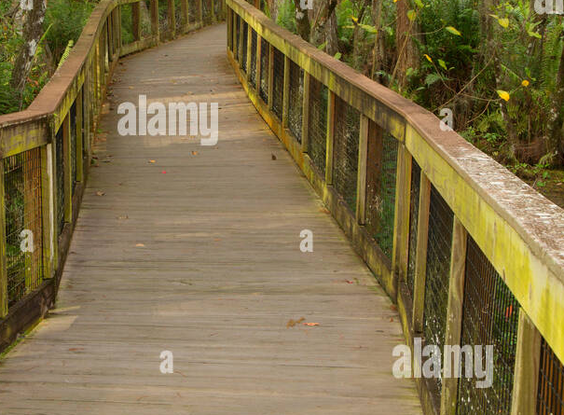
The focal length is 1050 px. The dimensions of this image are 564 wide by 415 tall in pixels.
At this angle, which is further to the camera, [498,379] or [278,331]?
[278,331]

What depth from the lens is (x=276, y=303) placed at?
250 inches

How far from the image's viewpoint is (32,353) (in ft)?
17.6

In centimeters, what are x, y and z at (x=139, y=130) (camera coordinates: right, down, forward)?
(-171, -93, 1243)

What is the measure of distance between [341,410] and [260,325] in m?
1.31

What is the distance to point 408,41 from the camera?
12684 millimetres

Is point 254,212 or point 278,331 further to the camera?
point 254,212

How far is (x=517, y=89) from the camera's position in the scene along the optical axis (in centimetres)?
1201

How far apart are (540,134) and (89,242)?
5.95m

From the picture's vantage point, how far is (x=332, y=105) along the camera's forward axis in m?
8.51

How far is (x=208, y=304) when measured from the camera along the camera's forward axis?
629cm

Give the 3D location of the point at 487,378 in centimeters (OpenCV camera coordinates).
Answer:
(67, 56, 358)

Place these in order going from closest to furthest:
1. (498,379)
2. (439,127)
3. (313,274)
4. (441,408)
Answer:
(498,379) → (441,408) → (439,127) → (313,274)

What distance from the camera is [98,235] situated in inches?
311

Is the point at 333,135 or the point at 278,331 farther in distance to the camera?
the point at 333,135

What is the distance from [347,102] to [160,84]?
8.62 m

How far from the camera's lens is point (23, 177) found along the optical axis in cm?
593

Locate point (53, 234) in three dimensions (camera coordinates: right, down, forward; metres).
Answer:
(-1.41, 0.17, 6.38)

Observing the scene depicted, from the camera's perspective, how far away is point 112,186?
957cm

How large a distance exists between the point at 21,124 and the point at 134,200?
3470 millimetres

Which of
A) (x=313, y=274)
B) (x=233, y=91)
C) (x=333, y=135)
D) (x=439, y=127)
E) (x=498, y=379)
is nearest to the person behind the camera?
(x=498, y=379)

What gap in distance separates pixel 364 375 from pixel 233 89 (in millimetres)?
10743

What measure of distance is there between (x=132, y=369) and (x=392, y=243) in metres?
1.91
